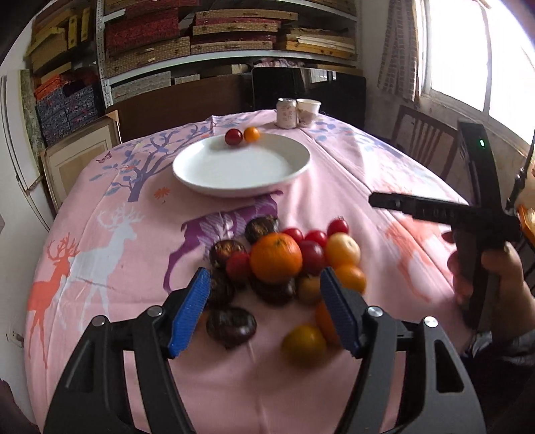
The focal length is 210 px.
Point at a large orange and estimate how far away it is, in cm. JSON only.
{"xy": [275, 257], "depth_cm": 16.7}
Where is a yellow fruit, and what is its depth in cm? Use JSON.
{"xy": [304, 344], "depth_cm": 13.1}
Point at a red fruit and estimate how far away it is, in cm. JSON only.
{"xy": [233, 137], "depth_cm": 43.4}
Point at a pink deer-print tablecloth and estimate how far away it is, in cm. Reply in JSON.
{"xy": [133, 253], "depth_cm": 23.6}
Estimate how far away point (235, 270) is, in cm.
19.1
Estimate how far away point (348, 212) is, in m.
0.291
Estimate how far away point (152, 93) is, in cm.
93.7
